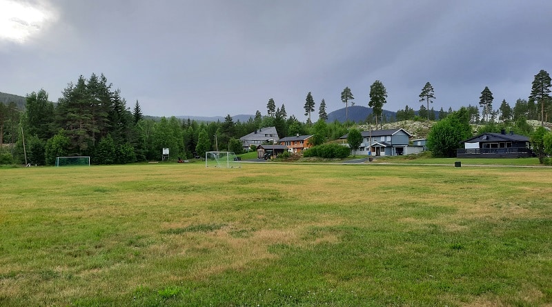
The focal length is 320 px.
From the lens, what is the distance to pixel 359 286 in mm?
4812

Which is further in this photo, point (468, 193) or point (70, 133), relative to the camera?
point (70, 133)

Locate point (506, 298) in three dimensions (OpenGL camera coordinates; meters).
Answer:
(3.19, -2.01, -4.41)

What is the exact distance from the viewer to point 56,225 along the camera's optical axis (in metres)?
9.39

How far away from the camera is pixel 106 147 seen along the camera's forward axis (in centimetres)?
7556

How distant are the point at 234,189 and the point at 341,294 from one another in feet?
47.7

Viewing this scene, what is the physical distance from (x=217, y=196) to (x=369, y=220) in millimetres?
8361

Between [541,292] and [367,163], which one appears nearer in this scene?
[541,292]

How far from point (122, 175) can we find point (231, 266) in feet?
96.4

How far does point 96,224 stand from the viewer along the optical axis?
9.56m

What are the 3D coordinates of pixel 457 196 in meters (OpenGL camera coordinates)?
(8.32, -1.96, -14.60)

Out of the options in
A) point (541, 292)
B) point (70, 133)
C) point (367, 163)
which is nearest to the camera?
point (541, 292)

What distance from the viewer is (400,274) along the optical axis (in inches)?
208

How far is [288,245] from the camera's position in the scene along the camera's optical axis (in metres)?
7.18

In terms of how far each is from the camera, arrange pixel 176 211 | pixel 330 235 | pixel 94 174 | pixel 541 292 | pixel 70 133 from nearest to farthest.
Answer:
pixel 541 292 → pixel 330 235 → pixel 176 211 → pixel 94 174 → pixel 70 133

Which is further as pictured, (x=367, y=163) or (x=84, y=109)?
(x=84, y=109)

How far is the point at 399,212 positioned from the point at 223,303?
8.34m

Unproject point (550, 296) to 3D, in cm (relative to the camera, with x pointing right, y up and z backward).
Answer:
(384, -200, -446)

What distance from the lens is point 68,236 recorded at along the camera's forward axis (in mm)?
8117

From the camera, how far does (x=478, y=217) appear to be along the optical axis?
32.4 feet

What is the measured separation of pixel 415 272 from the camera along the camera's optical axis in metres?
5.38

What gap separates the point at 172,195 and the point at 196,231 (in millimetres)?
8225

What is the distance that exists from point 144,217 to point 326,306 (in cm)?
821
